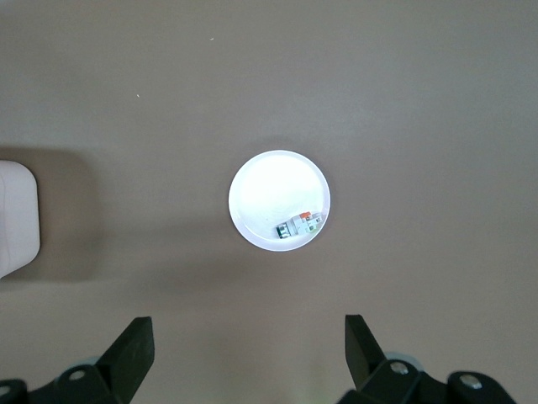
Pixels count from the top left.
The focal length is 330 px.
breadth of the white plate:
18.4 cm.
